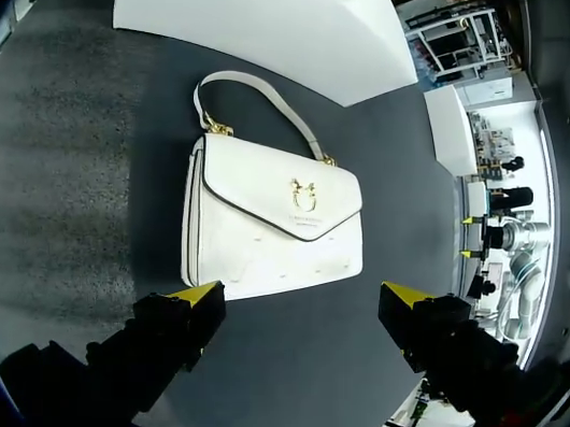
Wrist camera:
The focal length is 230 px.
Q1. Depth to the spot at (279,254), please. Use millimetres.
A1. 196 millimetres

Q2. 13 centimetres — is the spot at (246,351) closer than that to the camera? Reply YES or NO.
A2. NO

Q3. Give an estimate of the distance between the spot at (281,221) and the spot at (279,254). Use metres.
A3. 0.029 metres

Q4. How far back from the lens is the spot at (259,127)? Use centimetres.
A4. 26.2 centimetres

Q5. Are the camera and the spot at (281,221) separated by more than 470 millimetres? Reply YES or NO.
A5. NO

